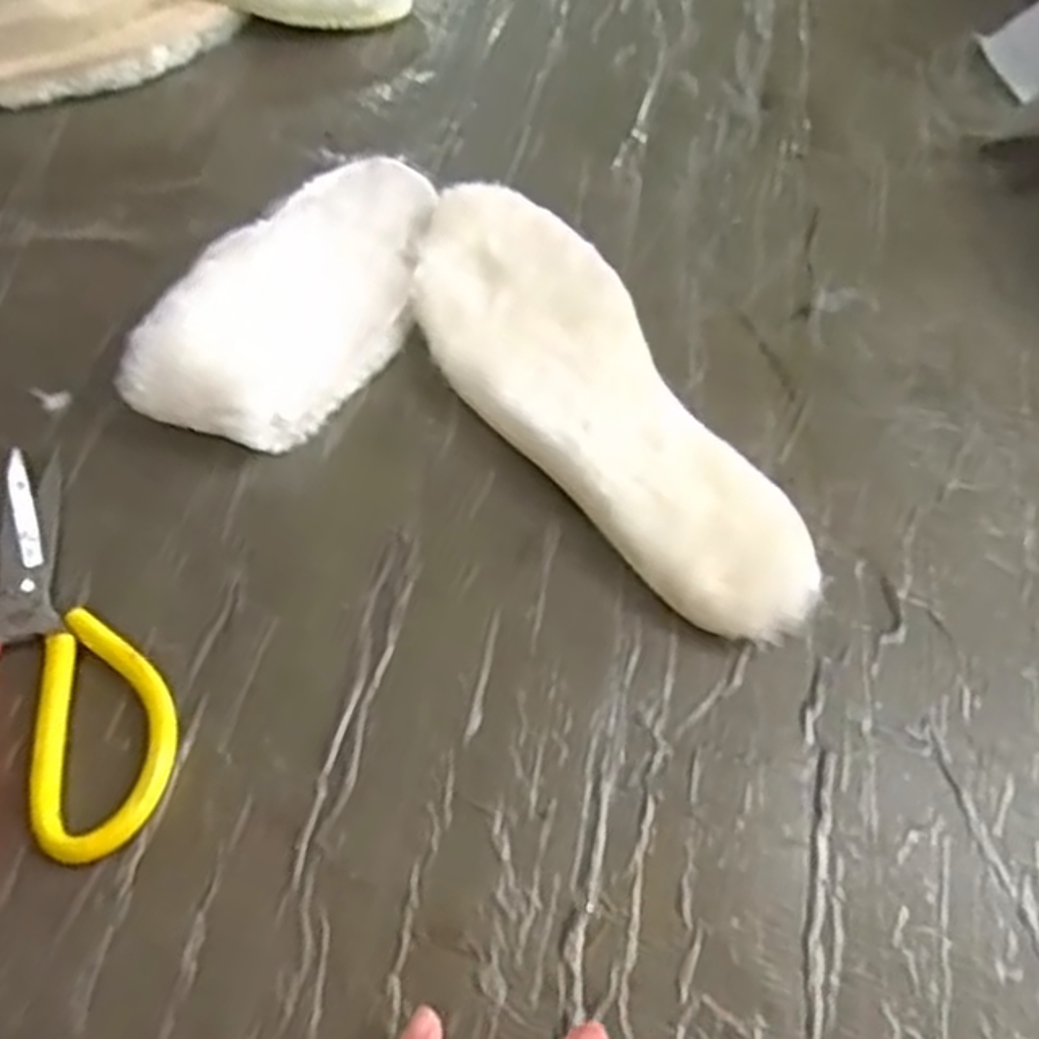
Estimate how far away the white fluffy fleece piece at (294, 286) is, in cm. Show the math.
Edge pixels: (163, 423), (417, 169)
True span ≈ 17.6 cm
Span in the image = √((417 − 163)² + (423 − 169)²) = 359 px
Focal length ≈ 1070 px
Distance from the camera = focal length × true span ÷ span in the image = 1070 × 17.6 ÷ 359 = 52.5 cm
